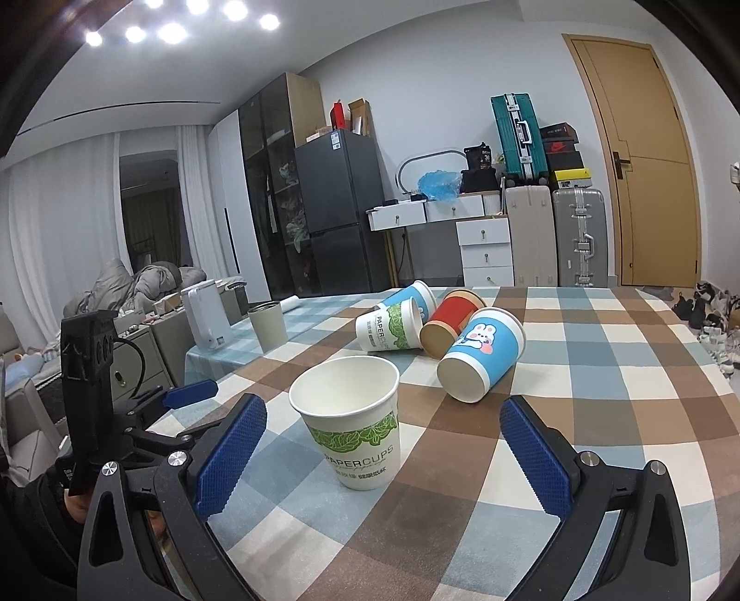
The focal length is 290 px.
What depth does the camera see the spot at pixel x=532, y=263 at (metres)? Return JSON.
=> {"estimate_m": 1.63}
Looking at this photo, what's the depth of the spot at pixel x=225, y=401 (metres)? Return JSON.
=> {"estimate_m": 0.34}
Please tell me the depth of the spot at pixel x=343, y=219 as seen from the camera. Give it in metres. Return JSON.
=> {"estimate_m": 2.22}
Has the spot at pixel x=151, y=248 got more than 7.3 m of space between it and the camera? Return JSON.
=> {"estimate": false}
